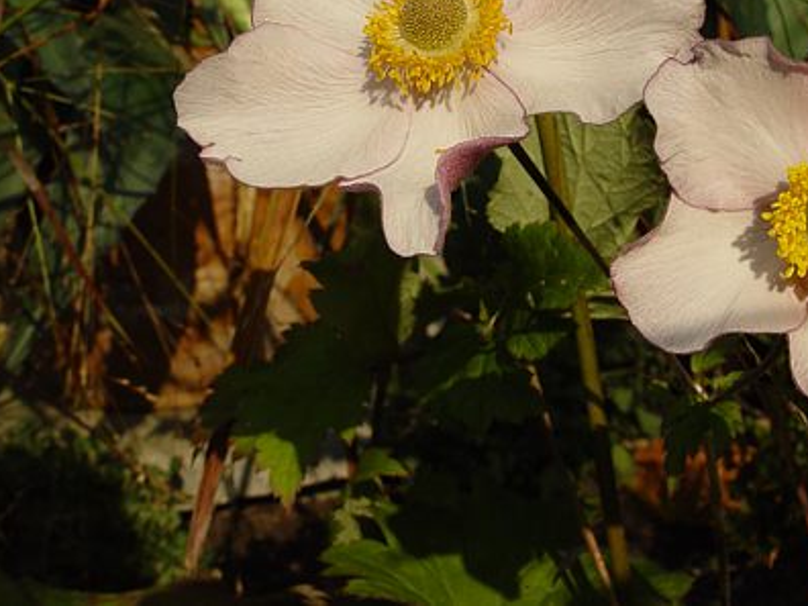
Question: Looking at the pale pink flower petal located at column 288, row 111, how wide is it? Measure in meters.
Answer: Approximately 0.021 m

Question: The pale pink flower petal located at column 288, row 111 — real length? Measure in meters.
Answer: Approximately 0.031 m

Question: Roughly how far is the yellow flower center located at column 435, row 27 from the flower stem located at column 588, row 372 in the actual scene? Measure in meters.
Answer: Approximately 0.055 m

